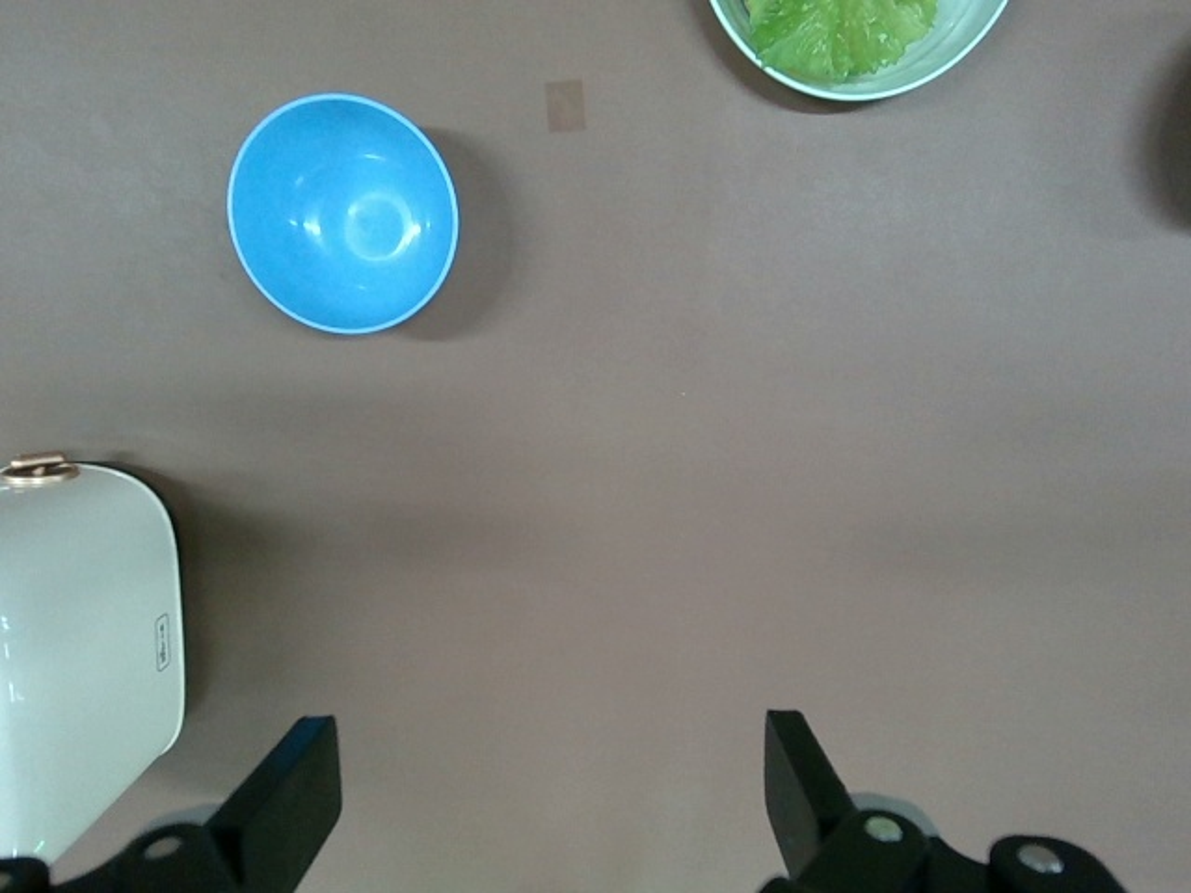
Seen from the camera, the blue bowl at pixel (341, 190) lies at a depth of 46.8 centimeters.
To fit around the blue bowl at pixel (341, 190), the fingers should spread 13.8 centimeters.
